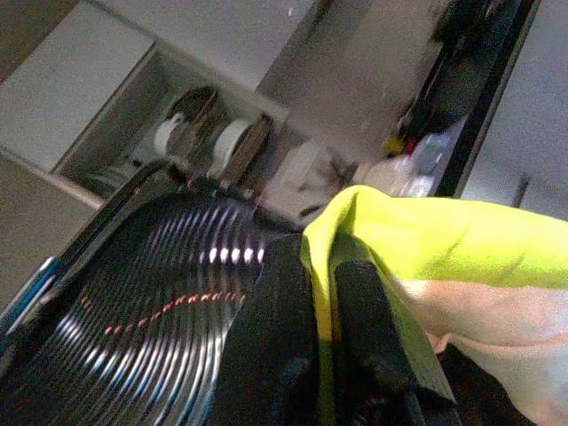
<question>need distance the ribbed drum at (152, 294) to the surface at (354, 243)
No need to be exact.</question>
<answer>My estimate is 18 in.</answer>
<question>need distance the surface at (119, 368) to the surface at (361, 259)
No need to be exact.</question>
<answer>My estimate is 19 in.</answer>
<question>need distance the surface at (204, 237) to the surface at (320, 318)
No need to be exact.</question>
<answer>My estimate is 18 in.</answer>
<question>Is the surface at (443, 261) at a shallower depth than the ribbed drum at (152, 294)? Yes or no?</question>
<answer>yes</answer>
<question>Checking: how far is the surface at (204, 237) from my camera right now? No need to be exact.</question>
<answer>Looks like 20 in.</answer>
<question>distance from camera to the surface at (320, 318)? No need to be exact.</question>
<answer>The depth is 3 in.</answer>
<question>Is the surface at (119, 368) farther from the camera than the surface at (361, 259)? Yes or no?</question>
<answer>yes</answer>
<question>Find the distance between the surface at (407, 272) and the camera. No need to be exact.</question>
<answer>Maybe 4 in.</answer>
